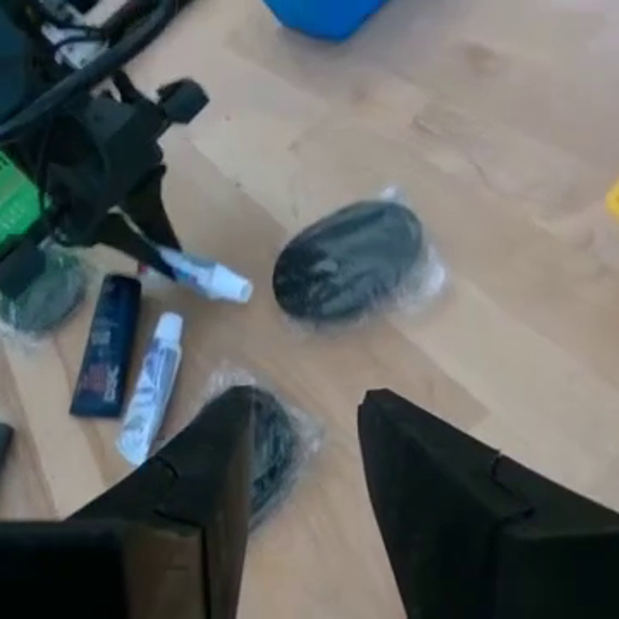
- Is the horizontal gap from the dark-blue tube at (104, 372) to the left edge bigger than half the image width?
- no
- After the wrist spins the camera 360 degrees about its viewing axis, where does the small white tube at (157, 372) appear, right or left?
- left
